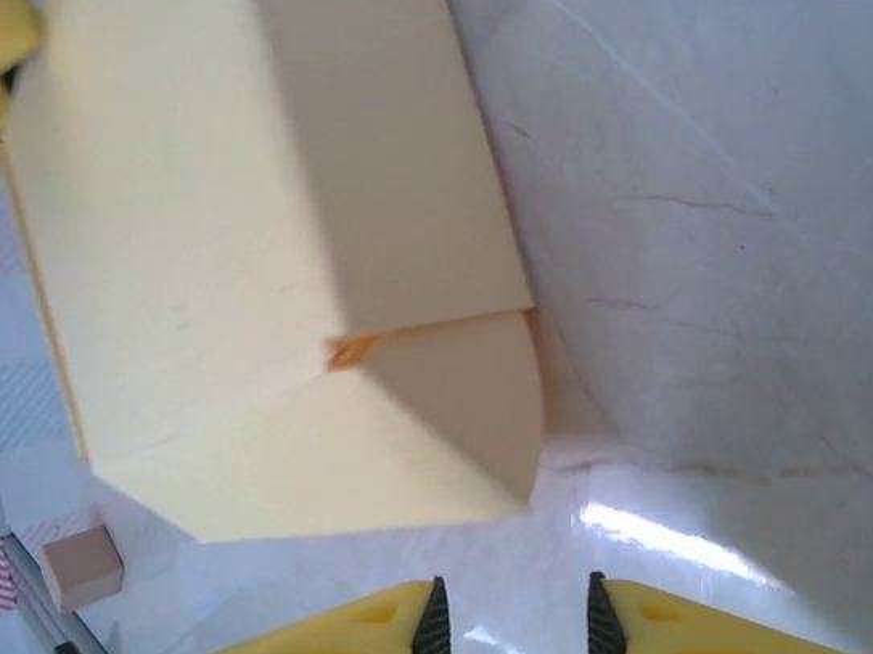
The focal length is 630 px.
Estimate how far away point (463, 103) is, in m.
0.111
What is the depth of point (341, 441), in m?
0.104
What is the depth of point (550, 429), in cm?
12.0
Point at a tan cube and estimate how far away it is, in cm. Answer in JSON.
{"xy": [84, 572], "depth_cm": 33.4}
